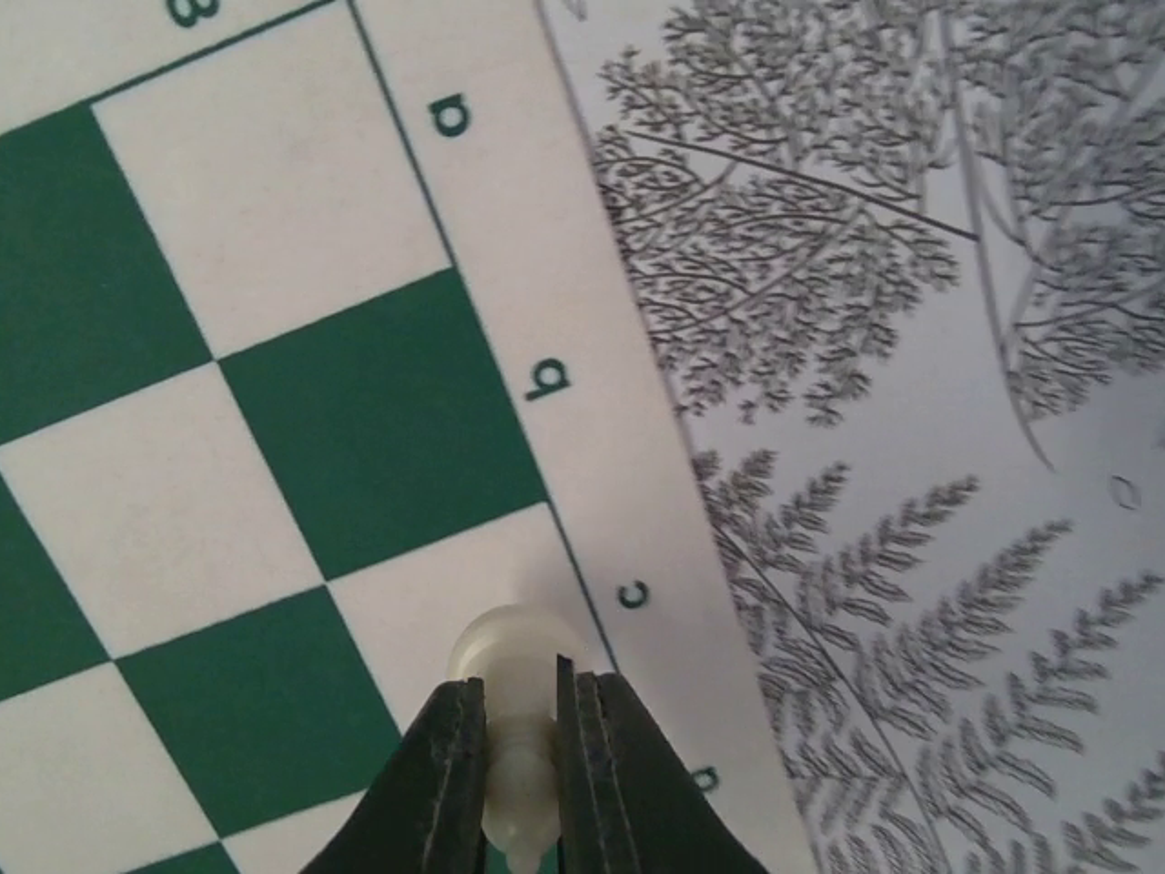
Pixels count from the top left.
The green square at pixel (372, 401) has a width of 4 cm.
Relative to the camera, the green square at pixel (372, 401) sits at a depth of 11 cm.
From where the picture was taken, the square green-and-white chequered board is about 11 cm away.
